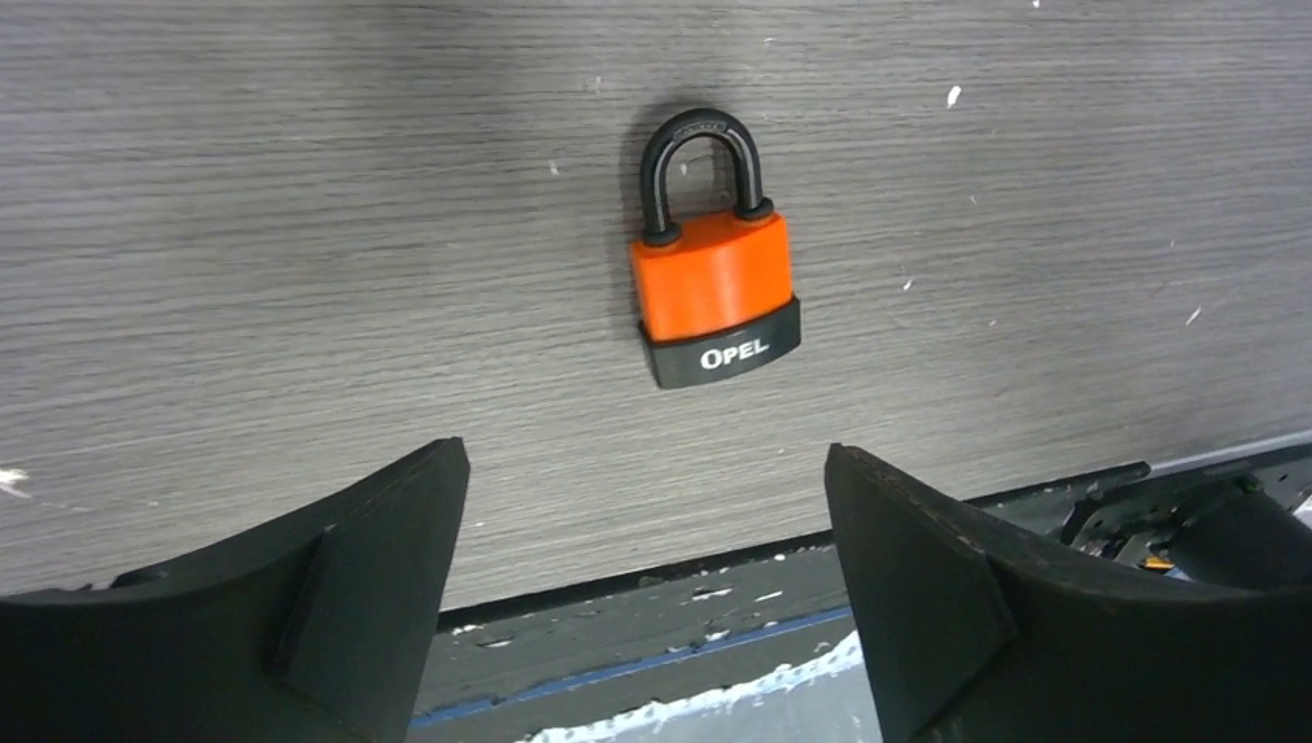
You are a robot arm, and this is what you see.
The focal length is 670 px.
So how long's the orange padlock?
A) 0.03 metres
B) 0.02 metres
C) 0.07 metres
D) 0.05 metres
C) 0.07 metres
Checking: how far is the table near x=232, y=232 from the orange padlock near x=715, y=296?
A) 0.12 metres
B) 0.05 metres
A) 0.12 metres
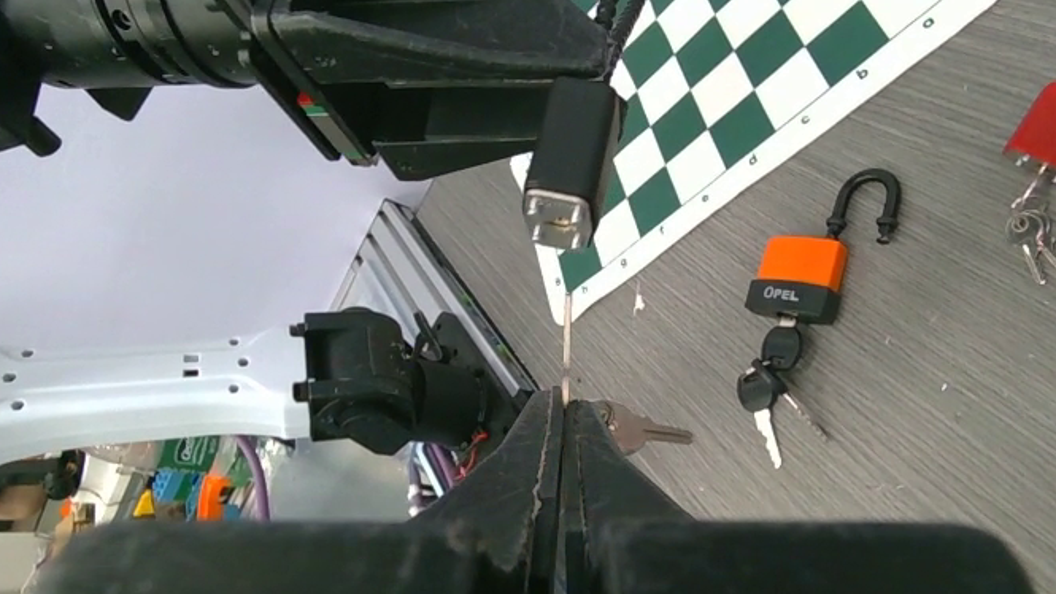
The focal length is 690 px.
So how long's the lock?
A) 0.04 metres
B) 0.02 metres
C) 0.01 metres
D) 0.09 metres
A) 0.04 metres
